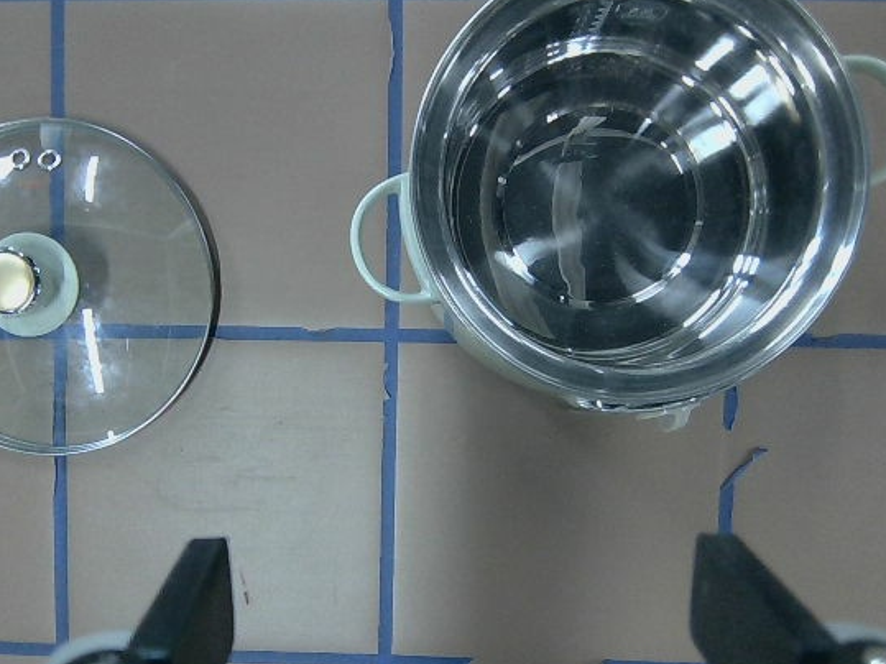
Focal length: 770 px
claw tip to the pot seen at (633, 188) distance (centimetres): 38.9
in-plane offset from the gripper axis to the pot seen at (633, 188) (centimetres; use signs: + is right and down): (12.6, -8.4)
